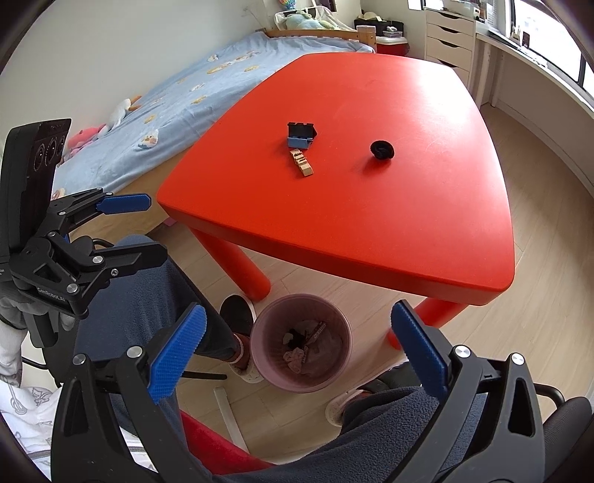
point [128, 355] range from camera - 6.0 centimetres
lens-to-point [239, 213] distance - 26.5 centimetres
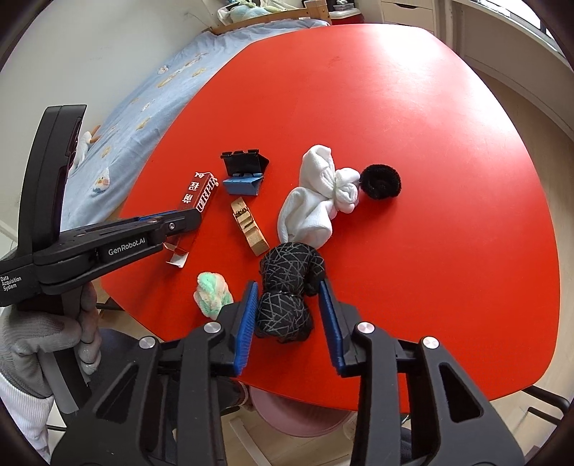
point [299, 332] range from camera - 10.6 centimetres
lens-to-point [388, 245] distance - 13.5 centimetres
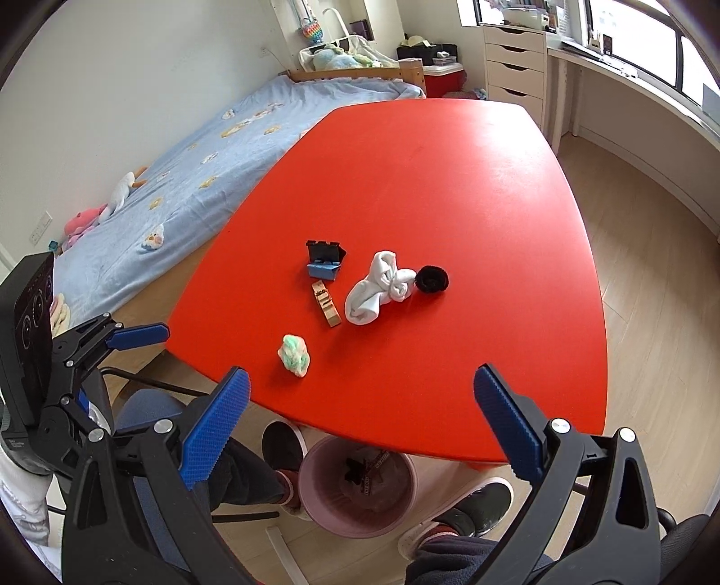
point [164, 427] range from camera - 6.3 centimetres
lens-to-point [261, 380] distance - 24.4 centimetres
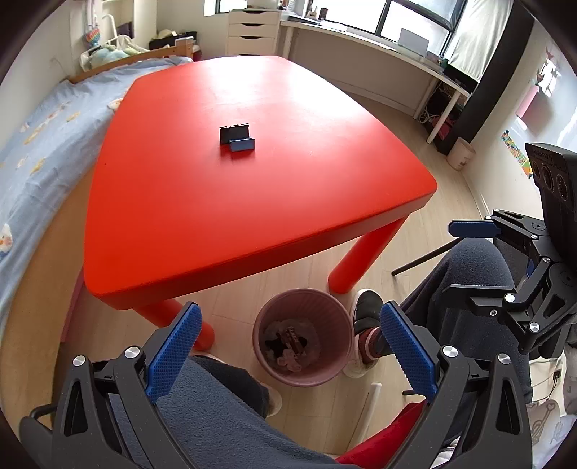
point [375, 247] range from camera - 47.6 centimetres
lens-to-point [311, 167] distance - 26.7 centimetres
